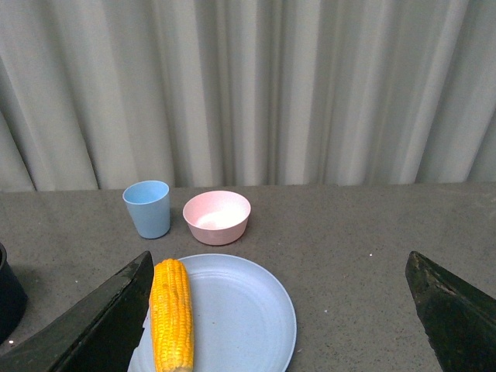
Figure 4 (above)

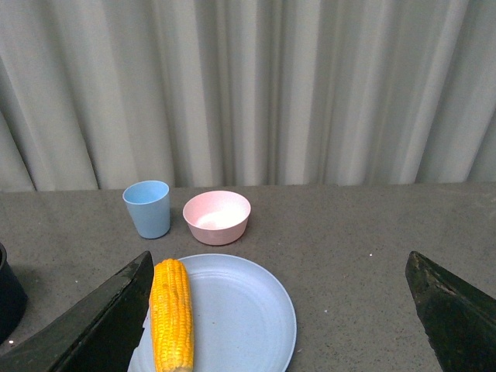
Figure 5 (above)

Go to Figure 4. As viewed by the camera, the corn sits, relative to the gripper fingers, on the left.
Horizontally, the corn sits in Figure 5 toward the left.
